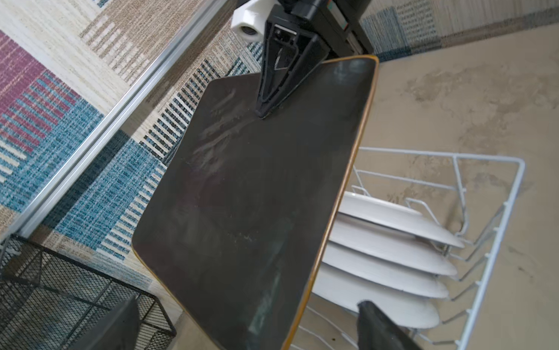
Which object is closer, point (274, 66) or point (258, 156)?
point (258, 156)

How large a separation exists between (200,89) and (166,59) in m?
0.115

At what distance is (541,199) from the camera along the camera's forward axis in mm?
357

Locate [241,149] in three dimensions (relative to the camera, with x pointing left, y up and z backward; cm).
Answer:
(3.5, 2.1, -22.1)

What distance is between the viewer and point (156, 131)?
0.527 m

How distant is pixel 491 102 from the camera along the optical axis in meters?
0.467

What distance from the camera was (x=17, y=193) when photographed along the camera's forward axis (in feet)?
1.242

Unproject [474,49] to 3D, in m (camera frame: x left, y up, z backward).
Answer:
(-0.379, 0.231, -0.550)

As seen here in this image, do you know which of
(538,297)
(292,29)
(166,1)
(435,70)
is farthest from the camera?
(435,70)

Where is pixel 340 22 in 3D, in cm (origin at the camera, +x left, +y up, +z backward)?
(-4.4, 10.7, -19.5)

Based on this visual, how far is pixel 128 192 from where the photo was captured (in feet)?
1.652

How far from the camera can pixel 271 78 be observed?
8.98 inches

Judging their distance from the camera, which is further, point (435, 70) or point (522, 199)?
point (435, 70)

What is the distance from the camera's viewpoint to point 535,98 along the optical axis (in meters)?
0.432

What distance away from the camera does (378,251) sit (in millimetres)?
255

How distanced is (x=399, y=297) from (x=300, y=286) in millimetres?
150

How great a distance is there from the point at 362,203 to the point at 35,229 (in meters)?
0.546

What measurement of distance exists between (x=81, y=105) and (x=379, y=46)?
747mm

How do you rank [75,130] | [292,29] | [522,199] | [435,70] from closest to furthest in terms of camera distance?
1. [292,29]
2. [522,199]
3. [75,130]
4. [435,70]

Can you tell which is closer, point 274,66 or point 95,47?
point 274,66

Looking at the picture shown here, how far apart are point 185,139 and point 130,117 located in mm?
301

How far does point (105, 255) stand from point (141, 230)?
34.4cm

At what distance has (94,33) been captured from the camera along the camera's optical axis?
0.423 metres
